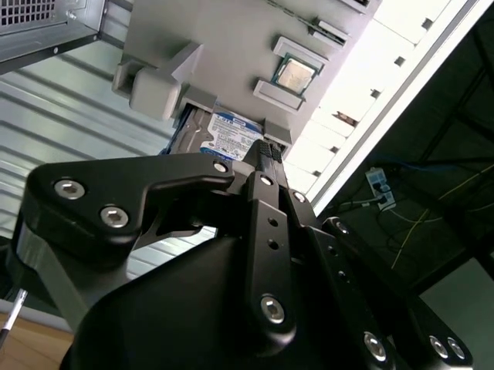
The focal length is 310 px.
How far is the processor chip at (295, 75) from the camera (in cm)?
31.9
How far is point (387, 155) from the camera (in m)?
1.26
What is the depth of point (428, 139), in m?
1.21
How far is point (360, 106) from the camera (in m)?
0.35
